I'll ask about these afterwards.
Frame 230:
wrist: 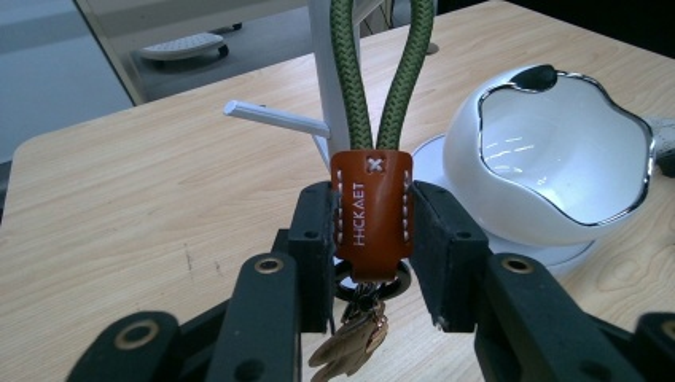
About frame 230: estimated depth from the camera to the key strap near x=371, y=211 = 10 cm
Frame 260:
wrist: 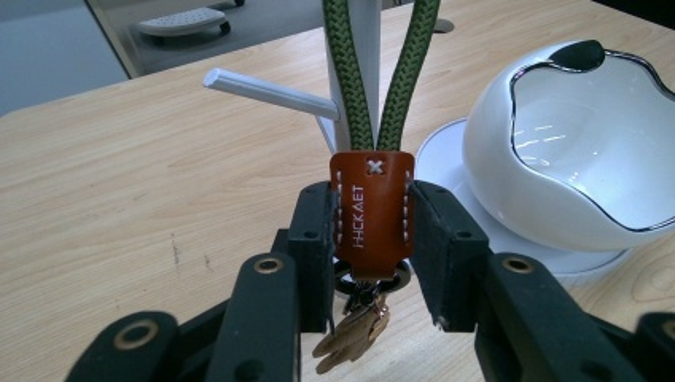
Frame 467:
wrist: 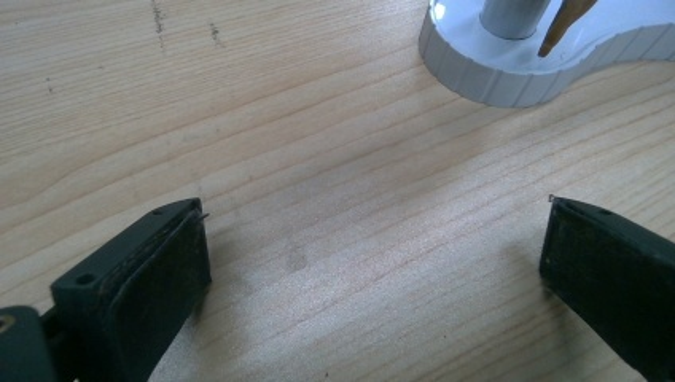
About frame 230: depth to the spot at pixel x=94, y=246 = 30 cm
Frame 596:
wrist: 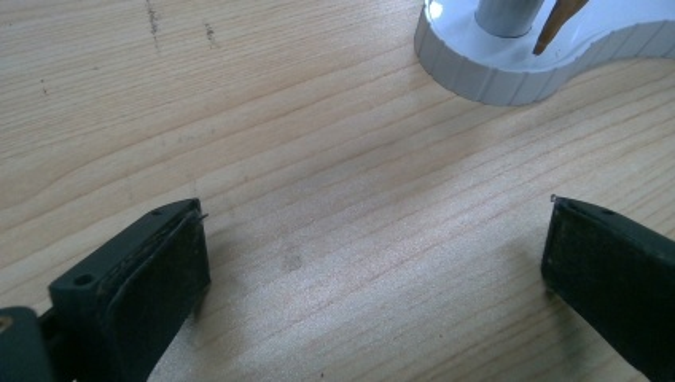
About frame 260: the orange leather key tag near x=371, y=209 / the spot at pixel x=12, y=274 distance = 29 cm
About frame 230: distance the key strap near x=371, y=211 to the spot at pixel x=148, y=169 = 34 cm
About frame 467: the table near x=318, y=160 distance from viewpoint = 11 cm
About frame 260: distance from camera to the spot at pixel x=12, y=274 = 25 cm
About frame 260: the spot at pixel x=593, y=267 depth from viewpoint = 22 cm
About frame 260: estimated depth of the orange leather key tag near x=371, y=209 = 10 cm
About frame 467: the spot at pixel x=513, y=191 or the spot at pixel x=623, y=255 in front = The spot at pixel x=623, y=255
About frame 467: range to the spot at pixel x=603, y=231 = 7 cm
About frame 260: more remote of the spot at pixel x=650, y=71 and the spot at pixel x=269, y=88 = The spot at pixel x=650, y=71
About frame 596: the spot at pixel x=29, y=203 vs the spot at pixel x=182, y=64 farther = The spot at pixel x=182, y=64
